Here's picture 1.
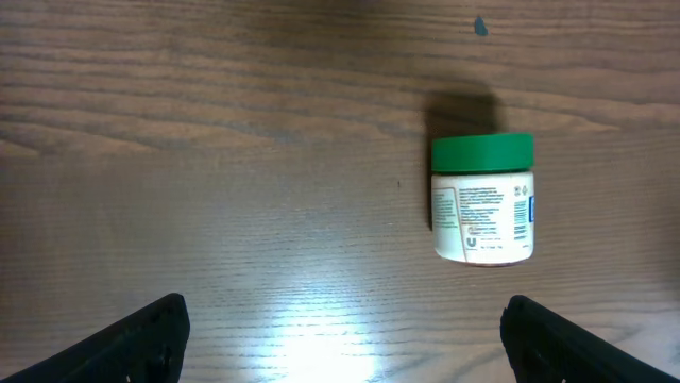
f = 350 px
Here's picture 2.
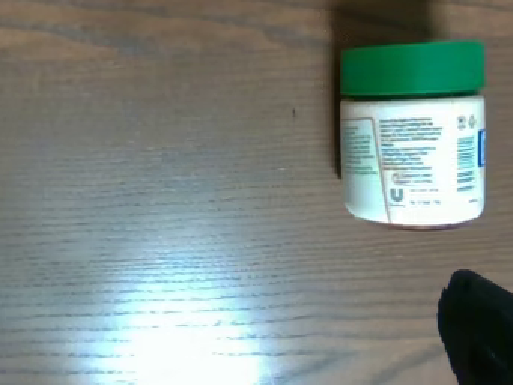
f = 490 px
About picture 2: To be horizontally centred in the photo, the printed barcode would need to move left.
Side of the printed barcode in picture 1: right.
